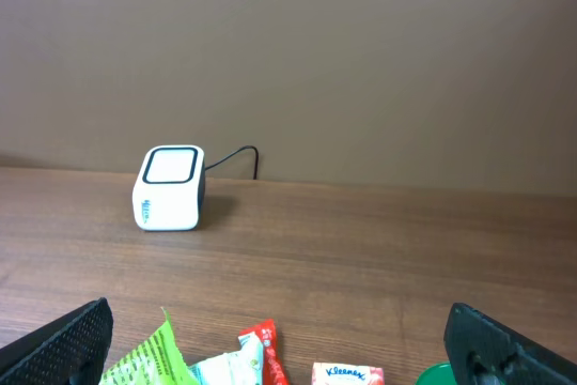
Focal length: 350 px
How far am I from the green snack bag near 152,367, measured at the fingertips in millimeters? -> 202 mm.
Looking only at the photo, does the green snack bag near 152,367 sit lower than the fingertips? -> Yes.
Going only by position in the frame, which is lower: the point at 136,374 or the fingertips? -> The point at 136,374.
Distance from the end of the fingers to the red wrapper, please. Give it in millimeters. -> 237 mm.
